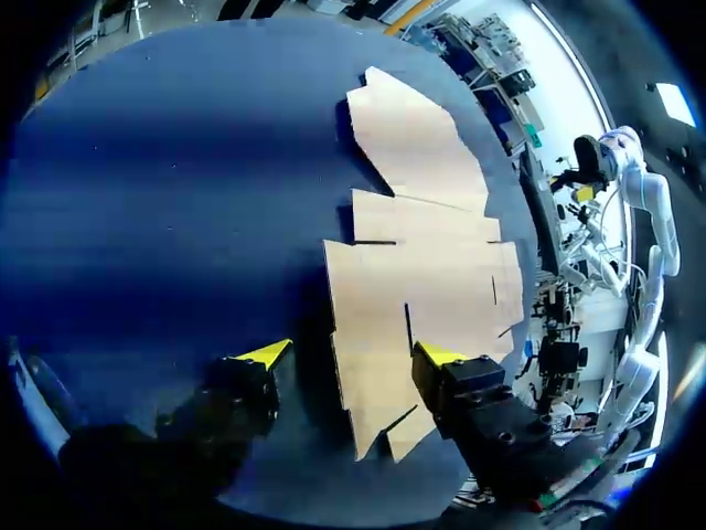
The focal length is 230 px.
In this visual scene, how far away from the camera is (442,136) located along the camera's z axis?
277mm

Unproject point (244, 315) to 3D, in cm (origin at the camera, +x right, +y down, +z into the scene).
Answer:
(-5.7, 2.9, 10.9)

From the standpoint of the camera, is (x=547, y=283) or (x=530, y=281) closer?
(x=530, y=281)

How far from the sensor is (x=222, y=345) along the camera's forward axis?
0.099 metres

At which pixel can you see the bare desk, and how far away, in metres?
[167,199], 0.092 metres

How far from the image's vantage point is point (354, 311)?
0.144 m

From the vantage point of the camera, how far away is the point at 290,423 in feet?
0.354

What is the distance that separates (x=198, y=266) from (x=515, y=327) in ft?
1.499

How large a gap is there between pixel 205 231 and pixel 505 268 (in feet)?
1.291

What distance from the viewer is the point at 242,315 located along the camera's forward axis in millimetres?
108

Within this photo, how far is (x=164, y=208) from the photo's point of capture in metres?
0.091

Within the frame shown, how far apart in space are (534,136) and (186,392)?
471.1 centimetres

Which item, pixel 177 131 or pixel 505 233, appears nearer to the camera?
pixel 177 131

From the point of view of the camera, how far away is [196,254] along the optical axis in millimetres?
99

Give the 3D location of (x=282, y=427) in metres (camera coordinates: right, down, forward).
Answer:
(-0.042, 0.098, 0.105)

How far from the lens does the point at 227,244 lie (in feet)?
0.361

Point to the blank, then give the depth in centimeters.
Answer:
(419, 266), 19.0 centimeters

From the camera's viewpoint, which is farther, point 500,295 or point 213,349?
point 500,295

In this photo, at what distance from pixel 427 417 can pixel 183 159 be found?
26.8 centimetres
